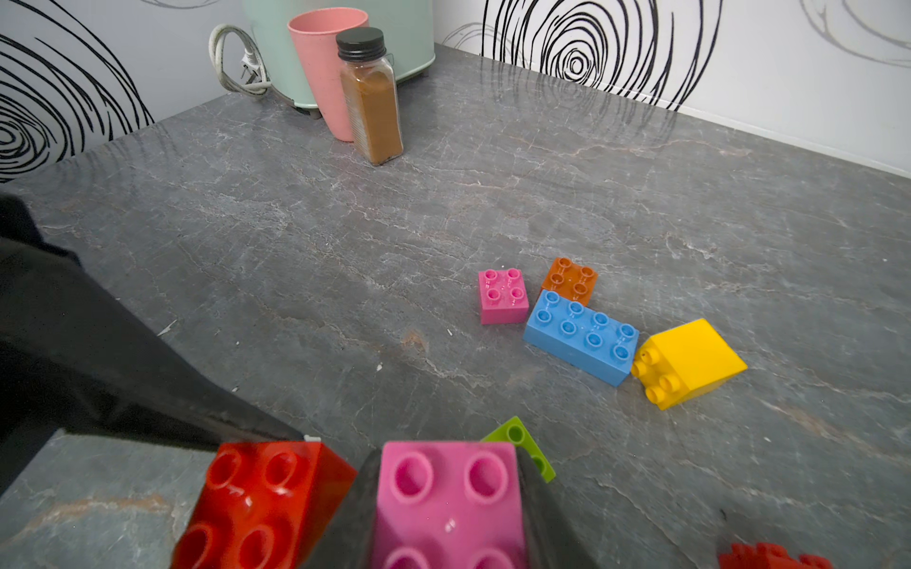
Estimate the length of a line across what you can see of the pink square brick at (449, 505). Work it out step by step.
Actual size: about 3.1 cm
Opposite edges: (377, 505), (521, 505)
Size in the image = 521 - 377 = 144 px
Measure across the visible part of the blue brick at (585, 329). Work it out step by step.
Actual size: about 3.5 cm
Opposite edges: (570, 363), (595, 311)
Size in the image = sqrt((595 - 570)^2 + (363 - 311)^2) = 58 px
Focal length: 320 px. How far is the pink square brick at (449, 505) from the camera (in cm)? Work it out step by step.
Depth = focal length * actual size / size in the image = 320 * 3.1 / 144 = 6.9 cm
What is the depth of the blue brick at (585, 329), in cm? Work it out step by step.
Depth = focal length * actual size / size in the image = 320 * 3.5 / 58 = 19.3 cm
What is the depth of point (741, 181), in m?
0.316
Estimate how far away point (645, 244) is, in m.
0.271
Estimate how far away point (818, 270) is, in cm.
25.0
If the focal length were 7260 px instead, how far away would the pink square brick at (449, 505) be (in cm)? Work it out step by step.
Depth = focal length * actual size / size in the image = 7260 * 3.1 / 144 = 156.3 cm
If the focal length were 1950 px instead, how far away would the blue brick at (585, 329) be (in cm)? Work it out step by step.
Depth = focal length * actual size / size in the image = 1950 * 3.5 / 58 = 117.7 cm
